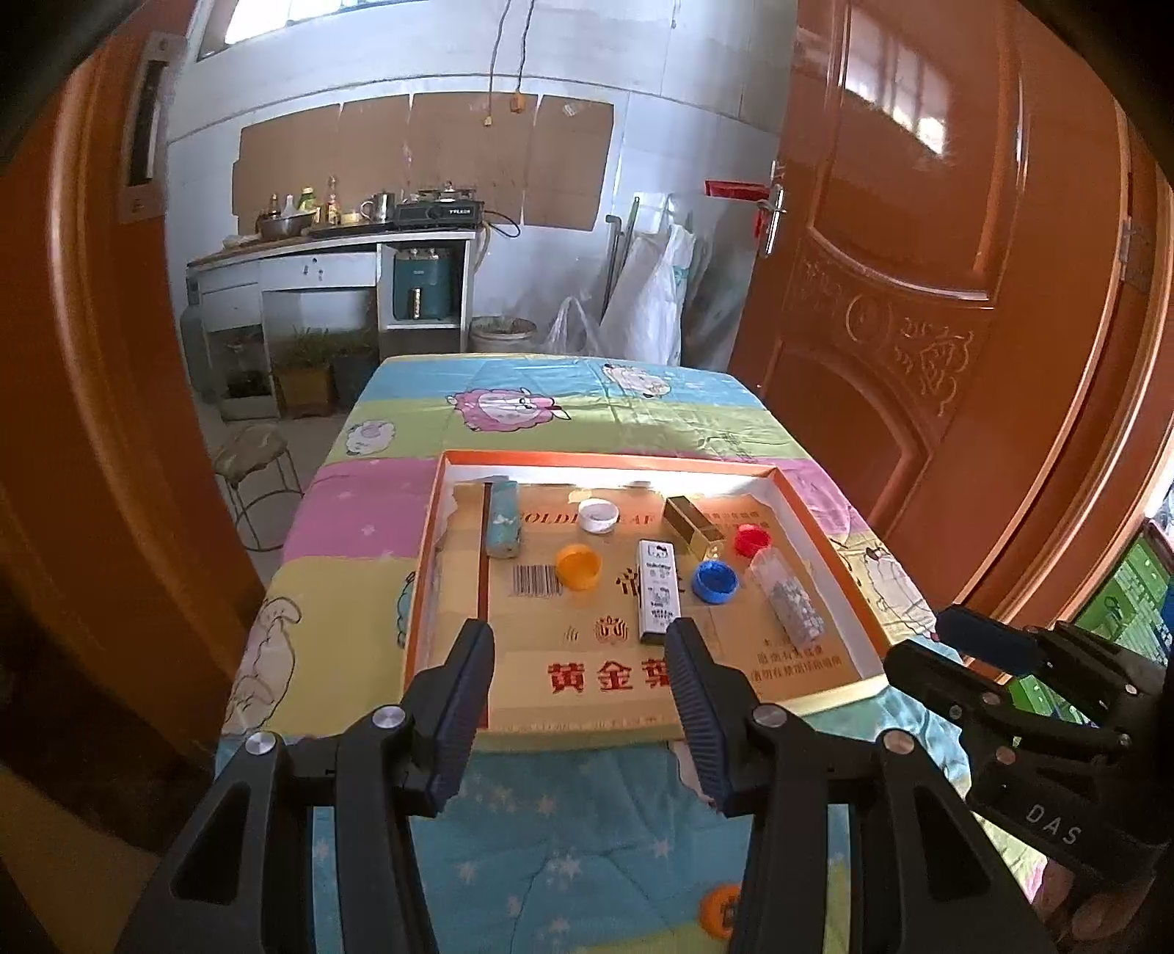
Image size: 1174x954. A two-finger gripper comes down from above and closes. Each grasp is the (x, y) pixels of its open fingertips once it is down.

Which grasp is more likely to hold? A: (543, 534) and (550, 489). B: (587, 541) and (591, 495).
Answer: B

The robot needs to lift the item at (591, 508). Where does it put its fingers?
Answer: [[563, 514], [628, 522]]

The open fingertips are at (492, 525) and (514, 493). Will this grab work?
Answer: No

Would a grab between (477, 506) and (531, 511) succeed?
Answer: Yes

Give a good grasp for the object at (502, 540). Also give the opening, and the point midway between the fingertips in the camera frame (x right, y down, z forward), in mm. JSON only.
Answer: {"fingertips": [[474, 517], [531, 519]], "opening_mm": 42, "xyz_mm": [-58, 4, 325]}

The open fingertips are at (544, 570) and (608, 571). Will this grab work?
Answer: Yes

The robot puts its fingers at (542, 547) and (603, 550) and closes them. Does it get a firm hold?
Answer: No

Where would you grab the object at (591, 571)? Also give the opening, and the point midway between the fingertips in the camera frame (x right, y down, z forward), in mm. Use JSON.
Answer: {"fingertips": [[539, 564], [617, 580]], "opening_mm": 53, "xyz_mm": [-3, 39, 296]}

